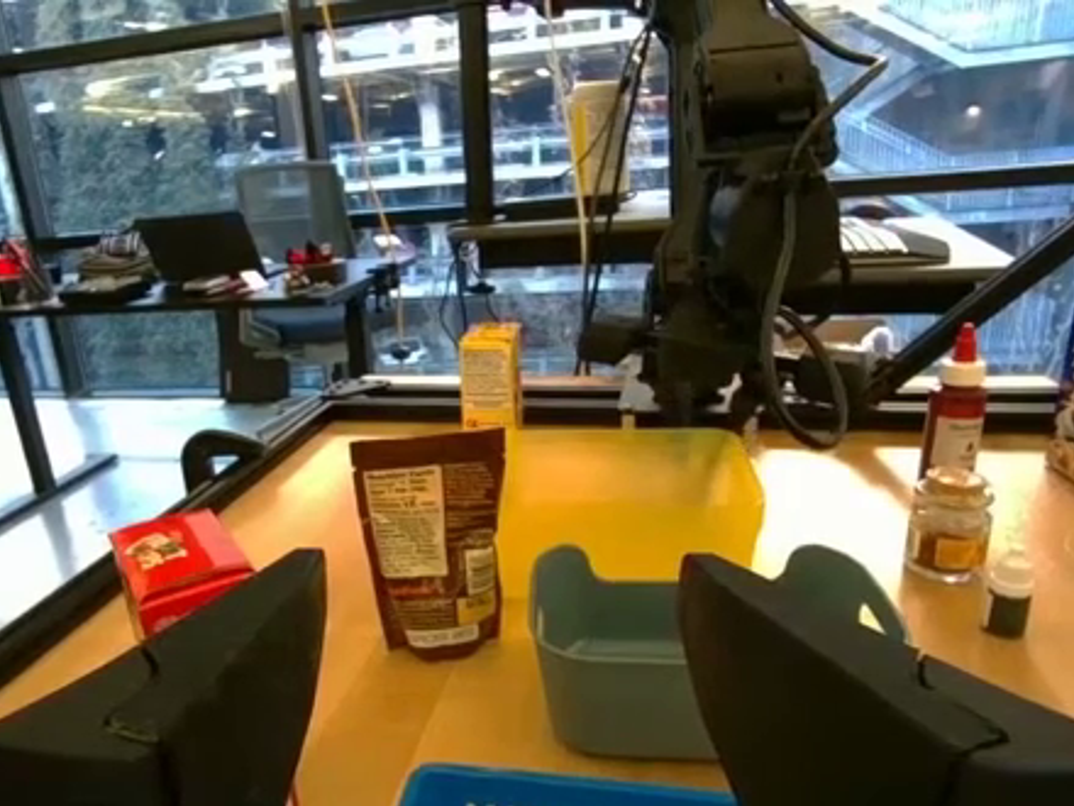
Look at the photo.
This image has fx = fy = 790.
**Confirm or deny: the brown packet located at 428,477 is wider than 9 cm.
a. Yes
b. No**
b

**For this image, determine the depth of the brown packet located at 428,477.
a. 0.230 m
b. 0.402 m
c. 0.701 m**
b

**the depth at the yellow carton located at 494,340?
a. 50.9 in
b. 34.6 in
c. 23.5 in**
c

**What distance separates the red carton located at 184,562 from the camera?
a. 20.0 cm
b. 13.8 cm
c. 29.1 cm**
c

